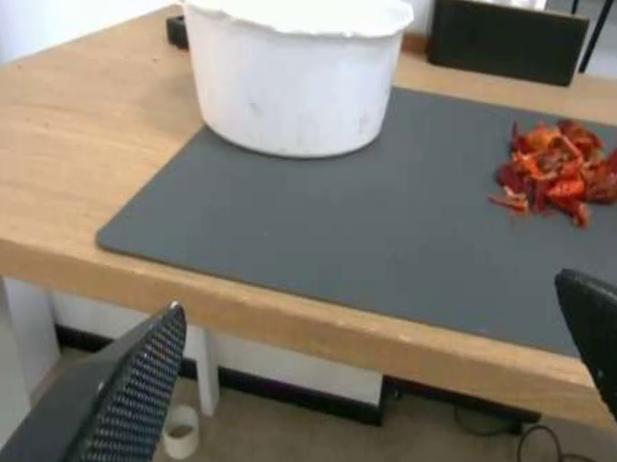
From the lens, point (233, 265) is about 28.1 cm away.
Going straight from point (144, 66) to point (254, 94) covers 26.6 cm.
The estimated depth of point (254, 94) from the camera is 37.6 cm.
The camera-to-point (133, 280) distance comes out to 27.6 cm.
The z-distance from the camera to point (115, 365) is 9.2 cm.
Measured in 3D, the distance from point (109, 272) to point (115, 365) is 20.4 cm.
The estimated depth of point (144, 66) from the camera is 57.7 cm.
